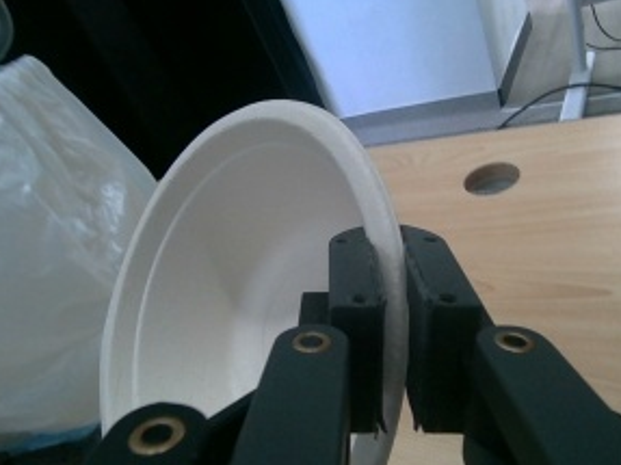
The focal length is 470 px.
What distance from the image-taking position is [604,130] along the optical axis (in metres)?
0.396

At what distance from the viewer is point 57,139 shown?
322 mm

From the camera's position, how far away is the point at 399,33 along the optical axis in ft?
5.692

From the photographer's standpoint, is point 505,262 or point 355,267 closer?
point 355,267

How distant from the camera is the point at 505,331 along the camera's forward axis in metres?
0.071

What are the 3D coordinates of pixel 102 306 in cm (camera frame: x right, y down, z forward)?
(-12.4, 4.4, 29.1)

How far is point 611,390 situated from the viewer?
23.2 cm

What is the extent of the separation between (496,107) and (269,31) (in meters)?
0.900

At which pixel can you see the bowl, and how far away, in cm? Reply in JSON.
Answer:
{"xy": [243, 295], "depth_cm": 20.6}

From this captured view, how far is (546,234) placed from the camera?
1.092 feet

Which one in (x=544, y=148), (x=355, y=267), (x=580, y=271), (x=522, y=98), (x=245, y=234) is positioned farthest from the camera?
(x=522, y=98)

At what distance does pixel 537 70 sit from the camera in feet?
6.074

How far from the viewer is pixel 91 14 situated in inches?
56.77

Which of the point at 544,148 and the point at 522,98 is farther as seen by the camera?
the point at 522,98

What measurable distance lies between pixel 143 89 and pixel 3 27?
1.279m

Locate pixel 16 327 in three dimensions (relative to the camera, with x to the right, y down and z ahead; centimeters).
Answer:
(-16.0, 5.2, 26.6)

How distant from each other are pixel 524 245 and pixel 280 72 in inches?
52.85

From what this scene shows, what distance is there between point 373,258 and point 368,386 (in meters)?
0.026
